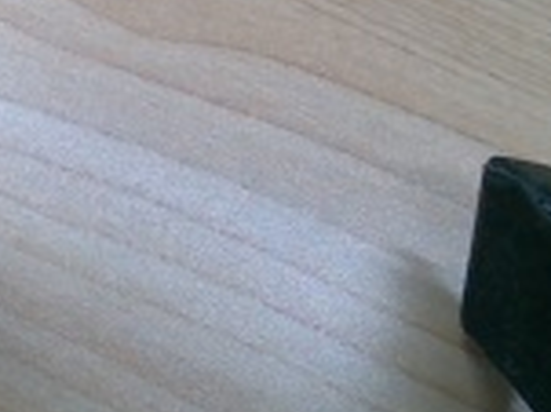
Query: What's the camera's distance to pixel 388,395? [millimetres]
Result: Pixel 388,395 sits 107 millimetres from the camera.
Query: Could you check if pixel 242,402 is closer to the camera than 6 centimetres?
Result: no
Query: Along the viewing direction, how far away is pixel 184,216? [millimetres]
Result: In this image, the depth of pixel 184,216 is roughly 111 millimetres.
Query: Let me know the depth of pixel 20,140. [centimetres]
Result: In this image, the depth of pixel 20,140 is roughly 11.1 centimetres.
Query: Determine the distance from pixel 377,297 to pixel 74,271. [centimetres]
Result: The real-world distance between pixel 377,297 and pixel 74,271 is approximately 4.1 centimetres.
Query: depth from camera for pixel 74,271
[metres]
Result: The distance from the camera to pixel 74,271 is 0.105 metres.
